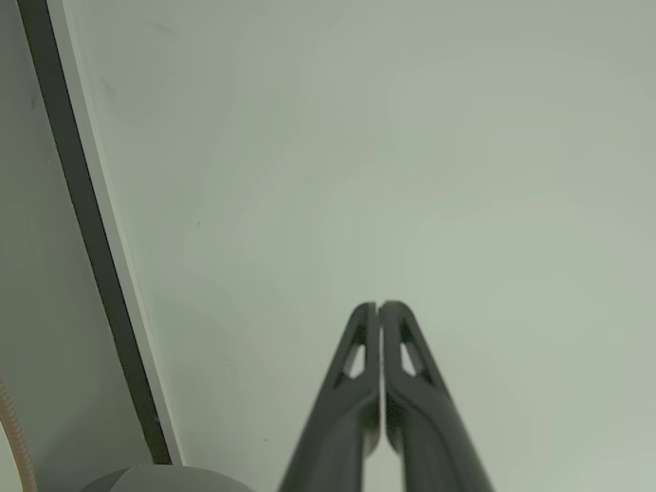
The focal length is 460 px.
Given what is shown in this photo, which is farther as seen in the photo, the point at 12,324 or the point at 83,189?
the point at 83,189

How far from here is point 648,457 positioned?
2.793 feet

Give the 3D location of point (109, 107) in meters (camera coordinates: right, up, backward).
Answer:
(-0.316, 0.201, -0.713)

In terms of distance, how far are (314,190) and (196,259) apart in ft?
0.78

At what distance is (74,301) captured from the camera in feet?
2.56

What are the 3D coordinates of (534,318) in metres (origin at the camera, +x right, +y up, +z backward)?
(0.356, -0.124, -0.763)

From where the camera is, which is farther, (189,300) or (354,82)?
(189,300)

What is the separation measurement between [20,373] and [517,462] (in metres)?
0.90

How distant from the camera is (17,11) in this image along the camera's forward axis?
0.67 metres

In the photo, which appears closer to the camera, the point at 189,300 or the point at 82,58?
the point at 82,58

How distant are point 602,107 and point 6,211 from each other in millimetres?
823

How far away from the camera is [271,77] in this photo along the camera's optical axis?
2.189ft

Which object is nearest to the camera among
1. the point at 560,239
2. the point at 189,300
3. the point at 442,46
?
the point at 442,46

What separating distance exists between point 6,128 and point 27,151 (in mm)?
44

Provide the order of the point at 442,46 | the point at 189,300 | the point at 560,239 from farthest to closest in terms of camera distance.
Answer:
the point at 189,300
the point at 560,239
the point at 442,46

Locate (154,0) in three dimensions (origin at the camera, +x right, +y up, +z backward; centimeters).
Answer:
(-22.7, 32.4, -64.7)

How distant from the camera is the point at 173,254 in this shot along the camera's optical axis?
2.623 ft

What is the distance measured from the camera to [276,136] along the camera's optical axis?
2.292 ft

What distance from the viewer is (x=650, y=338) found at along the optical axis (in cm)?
75.0

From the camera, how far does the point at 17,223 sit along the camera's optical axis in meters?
0.67

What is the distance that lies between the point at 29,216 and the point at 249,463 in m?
0.64

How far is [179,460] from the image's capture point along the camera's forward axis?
98.5cm

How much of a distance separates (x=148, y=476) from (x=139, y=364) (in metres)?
0.24
